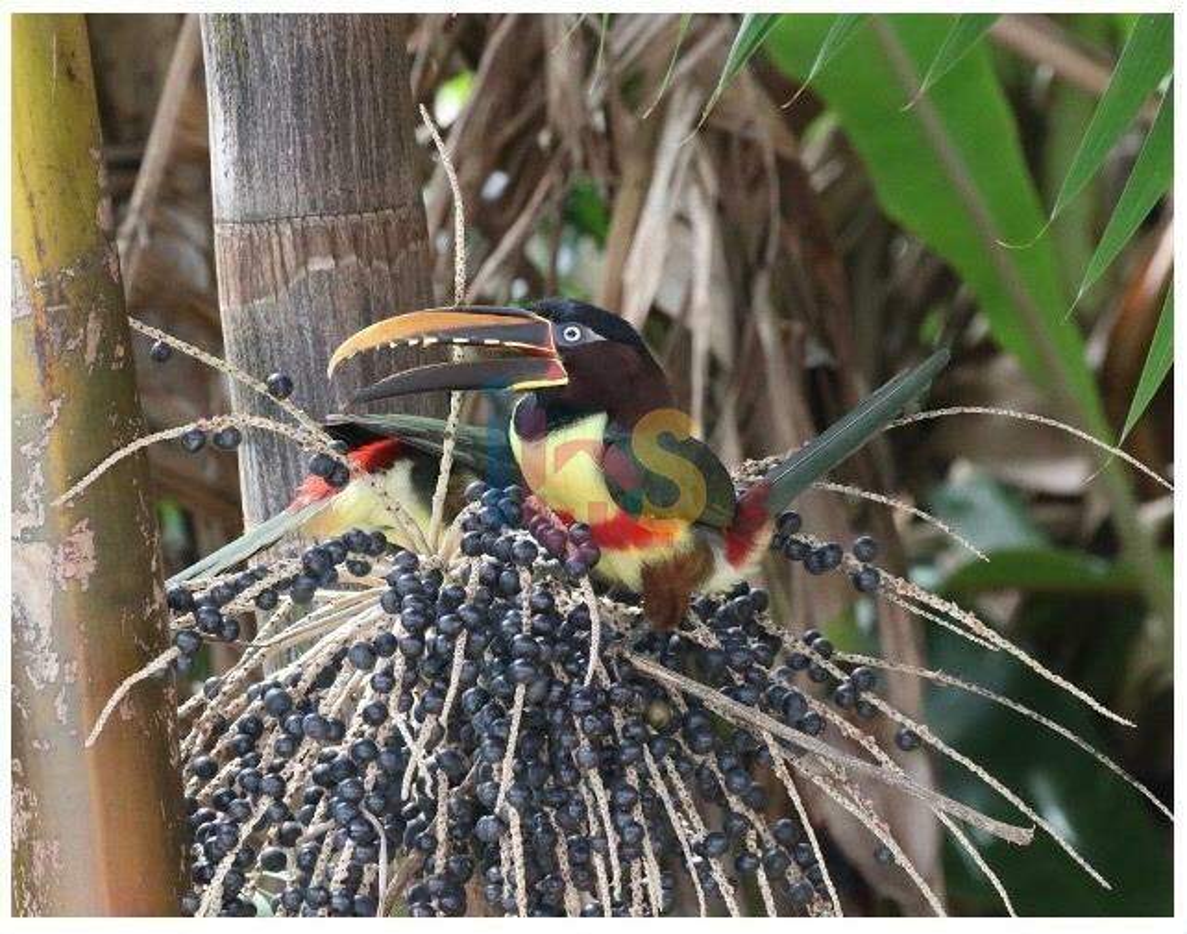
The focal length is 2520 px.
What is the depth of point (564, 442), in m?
1.265
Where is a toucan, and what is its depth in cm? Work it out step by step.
Position in the image: (624, 442)
Edges: (363, 331), (784, 509)
Size in the image = √((784 − 363)² + (509 − 331)²) = 457 px
True size ≈ 22.7 cm
Depth = focal length × true size / size in the image = 2520 × 22.7 / 457 = 125.2 cm
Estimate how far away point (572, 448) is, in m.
1.262
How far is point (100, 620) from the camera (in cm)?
115.6
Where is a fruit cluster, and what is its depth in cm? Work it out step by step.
Position in the image: (496, 738)
Edges: (191, 727), (901, 744)
Size in the image = √((901 − 191)² + (744 − 727)²) = 710 px
True size ≈ 32.9 cm
Depth = focal length × true size / size in the image = 2520 × 32.9 / 710 = 116.8 cm
